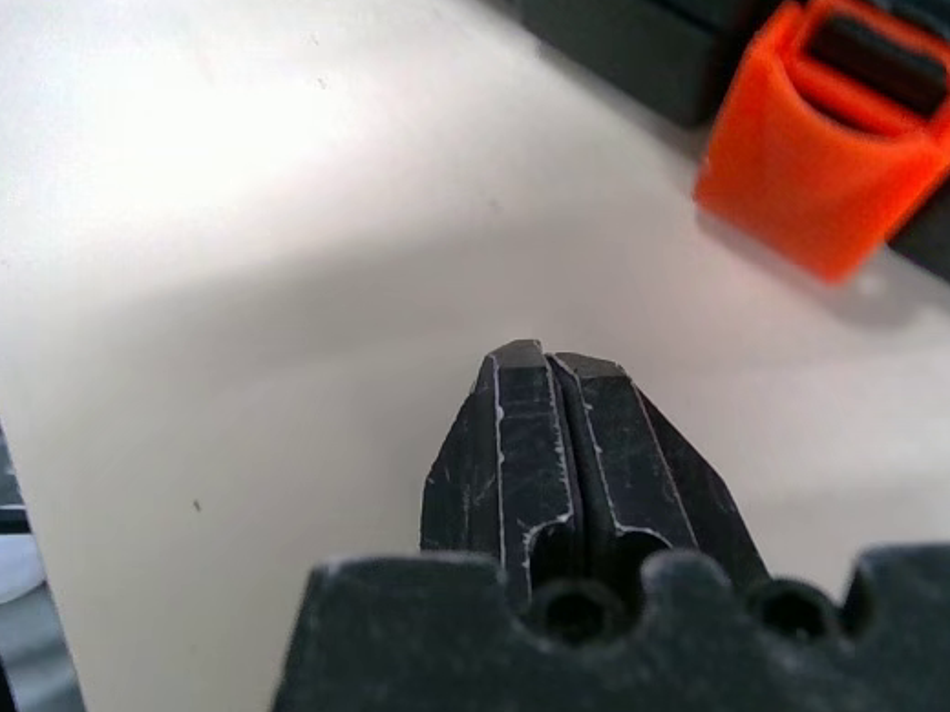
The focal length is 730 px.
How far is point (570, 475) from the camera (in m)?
0.069
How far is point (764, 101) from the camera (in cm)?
9.4
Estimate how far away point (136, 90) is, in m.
0.145
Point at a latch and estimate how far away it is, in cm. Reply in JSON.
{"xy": [843, 141], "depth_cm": 8.9}
